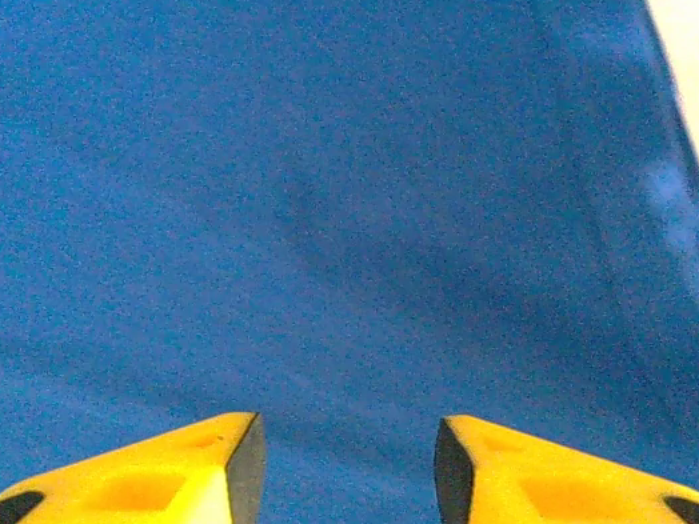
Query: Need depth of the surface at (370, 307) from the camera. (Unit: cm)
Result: about 13.8 centimeters
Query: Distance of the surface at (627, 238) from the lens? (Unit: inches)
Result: about 4.7 inches
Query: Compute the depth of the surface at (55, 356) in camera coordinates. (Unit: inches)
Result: about 6.4 inches
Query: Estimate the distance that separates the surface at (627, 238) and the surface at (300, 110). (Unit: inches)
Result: about 3.3 inches
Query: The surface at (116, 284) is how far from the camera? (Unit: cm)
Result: about 15.1 centimeters
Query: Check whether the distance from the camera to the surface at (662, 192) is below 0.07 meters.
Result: no
